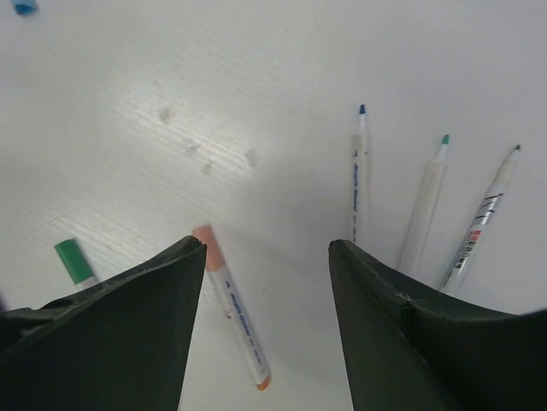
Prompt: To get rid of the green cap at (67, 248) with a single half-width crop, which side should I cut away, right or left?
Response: Left.

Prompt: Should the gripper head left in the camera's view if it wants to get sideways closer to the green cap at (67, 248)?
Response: Yes.

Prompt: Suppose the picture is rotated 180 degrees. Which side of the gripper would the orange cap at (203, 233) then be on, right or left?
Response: Right.

